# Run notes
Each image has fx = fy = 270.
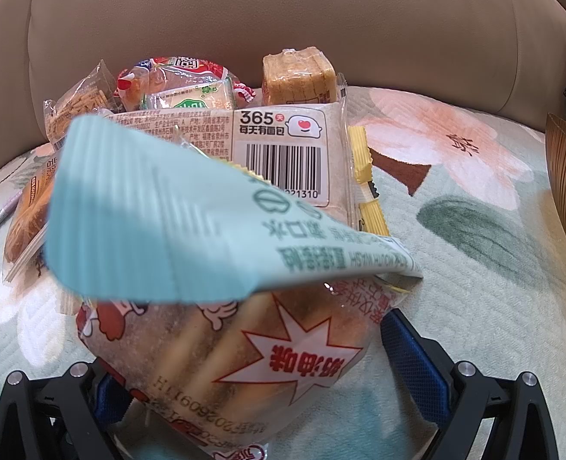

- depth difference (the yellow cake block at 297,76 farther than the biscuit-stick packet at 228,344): 7.5 centimetres
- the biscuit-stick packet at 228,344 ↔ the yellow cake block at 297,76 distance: 13.4 centimetres
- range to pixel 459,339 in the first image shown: 9.9 centimetres
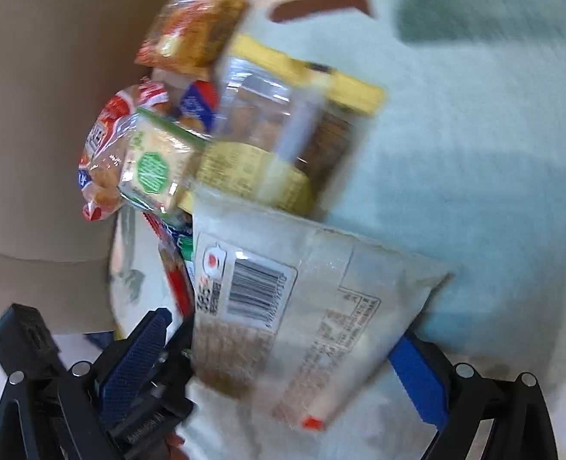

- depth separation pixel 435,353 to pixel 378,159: 2.9 centimetres
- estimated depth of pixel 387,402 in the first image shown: 8.3 centimetres
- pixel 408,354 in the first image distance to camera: 8.1 centimetres
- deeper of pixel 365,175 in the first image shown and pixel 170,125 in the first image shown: pixel 365,175 in the first image shown
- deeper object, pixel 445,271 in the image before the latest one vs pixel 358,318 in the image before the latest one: pixel 445,271 in the image before the latest one
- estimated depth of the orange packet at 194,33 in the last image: 13.5 centimetres
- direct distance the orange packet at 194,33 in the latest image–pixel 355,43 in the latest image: 11.1 centimetres
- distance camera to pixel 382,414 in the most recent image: 11.3 centimetres
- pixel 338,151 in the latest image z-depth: 11.0 centimetres
